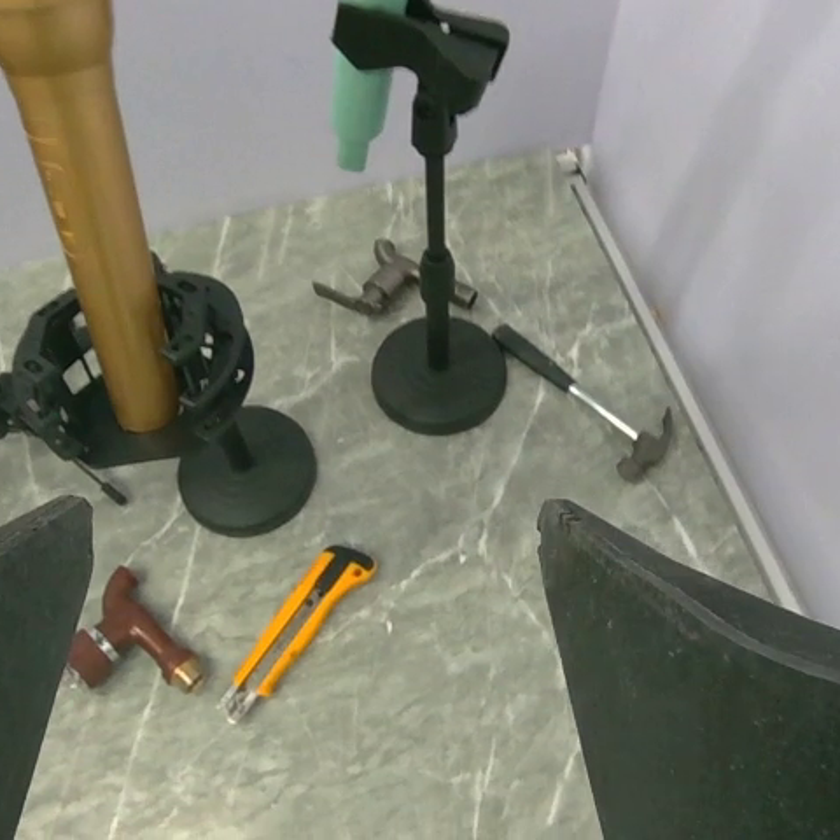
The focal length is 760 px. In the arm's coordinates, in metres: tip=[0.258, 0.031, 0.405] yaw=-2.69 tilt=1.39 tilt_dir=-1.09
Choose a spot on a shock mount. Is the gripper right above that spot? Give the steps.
Shock mount: at (200, 333)
Where the gripper would land: (413, 748)
Offset right in the picture ≈ -0.069 m
Offset up in the picture ≈ 0.131 m
Picture right, in the arm's axes = (cos(yaw), sin(yaw)) = (cos(-2.69), sin(-2.69)) = (-0.900, -0.436)
Picture up, in the arm's axes = (-sin(yaw), cos(yaw)) = (0.436, -0.900)
Move = offset right * picture right + offset up * picture up = -0.069 * (-0.900, -0.436) + 0.131 * (0.436, -0.900) = (0.119, -0.088) m
Goal = tip + move = (0.258, 0.031) + (0.119, -0.088) = (0.377, -0.057) m
Length of the move = sqrt(0.119^2 + (-0.088)^2) = 0.148 m
Lined up (within 0.02 m)? 0.148 >= 0.02, so no
